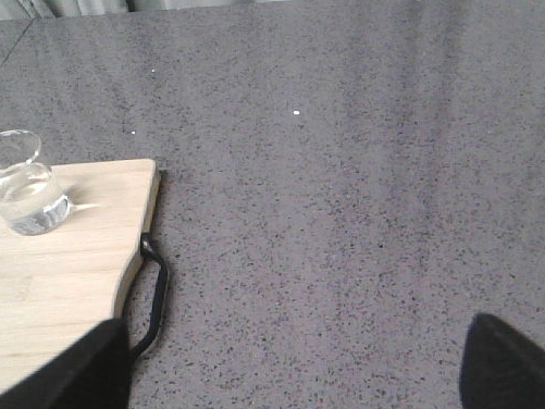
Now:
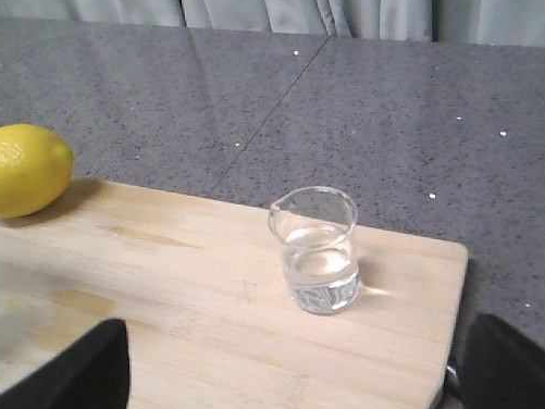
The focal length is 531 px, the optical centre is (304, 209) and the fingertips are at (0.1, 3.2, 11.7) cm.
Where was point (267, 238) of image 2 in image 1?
out of view
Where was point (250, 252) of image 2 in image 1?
out of view
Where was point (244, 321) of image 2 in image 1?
out of view
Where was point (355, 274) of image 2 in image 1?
[63, 197]
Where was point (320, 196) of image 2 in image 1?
[7, 139]
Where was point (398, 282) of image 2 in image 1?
[102, 195]
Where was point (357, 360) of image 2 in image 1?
[71, 255]
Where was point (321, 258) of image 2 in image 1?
[28, 190]
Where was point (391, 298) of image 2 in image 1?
[96, 208]
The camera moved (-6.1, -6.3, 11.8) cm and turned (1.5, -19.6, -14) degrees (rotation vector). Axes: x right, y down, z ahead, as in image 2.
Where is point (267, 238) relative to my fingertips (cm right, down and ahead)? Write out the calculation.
Match in image 1: out of view, so can't triangulate
Depth ≈ 36.5 cm
Right of the camera = (x - centre x) × depth / focal length = (267 - 304) × 36.5 / 531 = -2.5 cm
Down from the camera = (y - centre y) × depth / focal length = (238 - 209) × 36.5 / 531 = 2.0 cm
Offset = (right, down, depth) - fingertips = (-2.5, 2.0, 36.5) - (0.1, 3.2, 11.7) = (-2.6, -1.2, 24.8) cm
If I closed now, would that point be between the fingertips? no
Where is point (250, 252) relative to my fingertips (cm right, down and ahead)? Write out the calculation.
Match in image 1: out of view, so can't triangulate
Depth ≈ 35.6 cm
Right of the camera = (x - centre x) × depth / focal length = (250 - 304) × 35.6 / 531 = -3.6 cm
Down from the camera = (y - centre y) × depth / focal length = (252 - 209) × 35.6 / 531 = 2.9 cm
Offset = (right, down, depth) - fingertips = (-3.6, 2.9, 35.6) - (0.1, 3.2, 11.7) = (-3.7, -0.3, 23.9) cm
If I closed now, would that point be between the fingertips? no
